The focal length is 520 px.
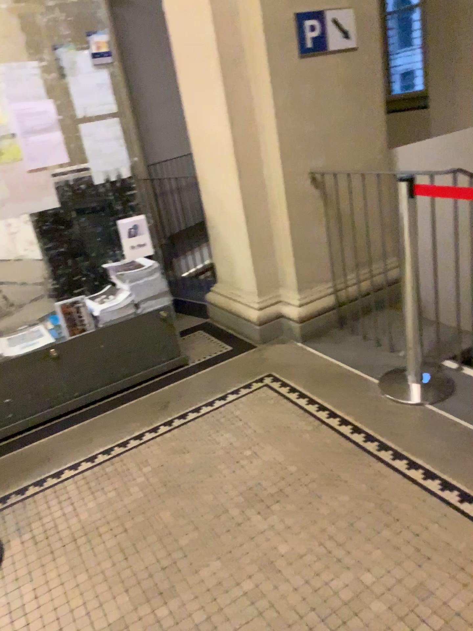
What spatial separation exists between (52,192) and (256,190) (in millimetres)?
1169

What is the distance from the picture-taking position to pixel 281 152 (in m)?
2.97

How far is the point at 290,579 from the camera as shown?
164 centimetres

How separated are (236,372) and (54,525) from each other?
4.22 ft

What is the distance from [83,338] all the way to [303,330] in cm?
134

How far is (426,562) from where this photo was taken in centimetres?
161

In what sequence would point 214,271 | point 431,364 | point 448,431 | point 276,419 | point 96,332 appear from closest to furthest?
1. point 448,431
2. point 276,419
3. point 431,364
4. point 96,332
5. point 214,271

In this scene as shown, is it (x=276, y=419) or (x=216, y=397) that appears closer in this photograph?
(x=276, y=419)

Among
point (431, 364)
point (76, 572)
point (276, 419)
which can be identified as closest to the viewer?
point (76, 572)

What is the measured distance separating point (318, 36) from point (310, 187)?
82cm

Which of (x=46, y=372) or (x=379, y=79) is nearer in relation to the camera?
(x=46, y=372)

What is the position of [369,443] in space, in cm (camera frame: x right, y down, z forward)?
(57, 57, 219)

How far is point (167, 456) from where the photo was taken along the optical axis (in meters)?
2.37

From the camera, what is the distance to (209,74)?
288 centimetres

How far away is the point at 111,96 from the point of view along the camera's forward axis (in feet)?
8.69

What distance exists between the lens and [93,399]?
295 centimetres

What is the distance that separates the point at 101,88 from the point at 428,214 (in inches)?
99.6

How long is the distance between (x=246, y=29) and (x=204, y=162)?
2.58 ft

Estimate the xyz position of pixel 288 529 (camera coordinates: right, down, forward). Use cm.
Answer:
(19, 78, 183)

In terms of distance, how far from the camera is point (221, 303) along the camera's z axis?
11.9 ft

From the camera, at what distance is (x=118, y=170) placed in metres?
2.78

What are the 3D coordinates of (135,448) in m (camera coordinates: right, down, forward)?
(-0.48, 0.67, 2.47)

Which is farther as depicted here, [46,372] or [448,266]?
[448,266]
